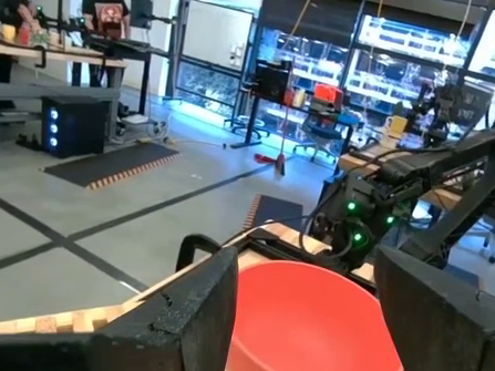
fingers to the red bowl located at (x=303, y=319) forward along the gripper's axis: 200 millimeters
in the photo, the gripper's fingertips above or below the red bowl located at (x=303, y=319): above
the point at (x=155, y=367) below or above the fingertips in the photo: below
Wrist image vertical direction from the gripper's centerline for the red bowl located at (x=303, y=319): down
